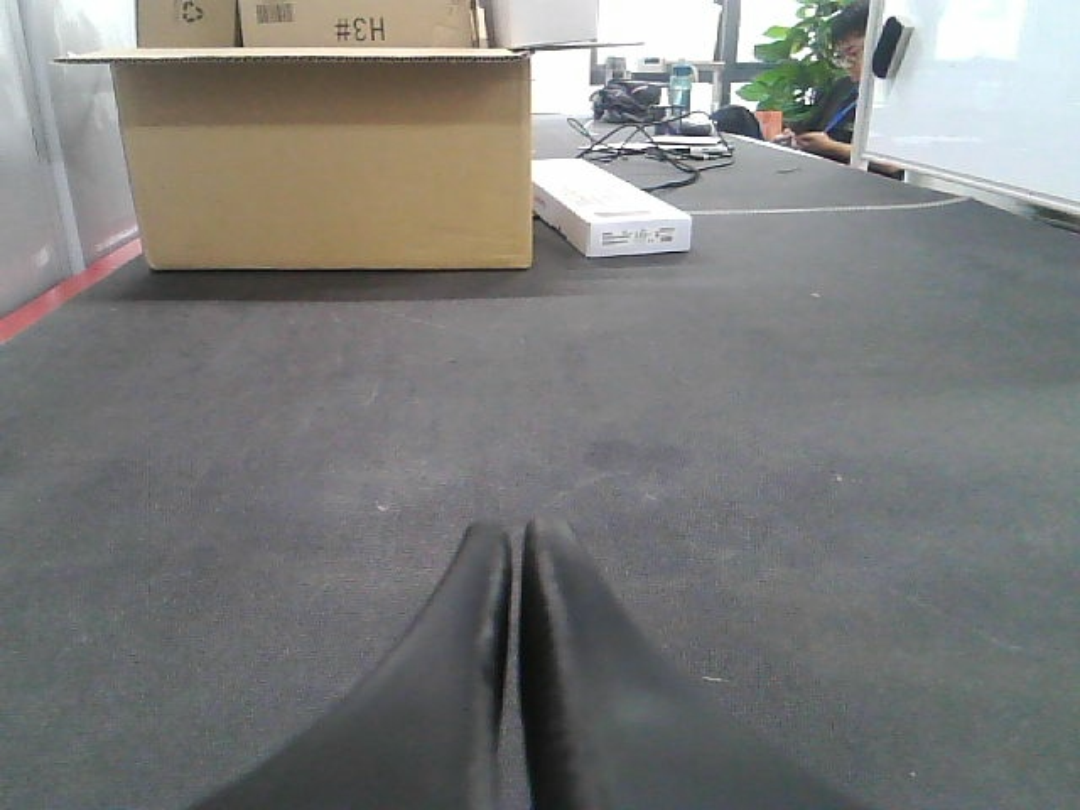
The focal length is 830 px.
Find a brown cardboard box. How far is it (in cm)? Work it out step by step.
Position in the image: (297, 159)
Edges: (129, 159), (529, 159)
Size in pixels = 529 - 129 = 400 px
Actual size ~ 43.5 cm
Distance = focal length * actual size / size in pixels = 830 * 43.5 / 400 = 90.3 cm
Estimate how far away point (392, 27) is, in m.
0.918
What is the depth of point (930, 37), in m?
1.535
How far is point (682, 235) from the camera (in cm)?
105.6
